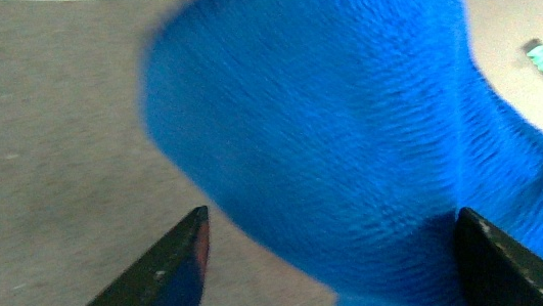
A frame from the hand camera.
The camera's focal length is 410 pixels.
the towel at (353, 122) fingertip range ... 2.7 cm
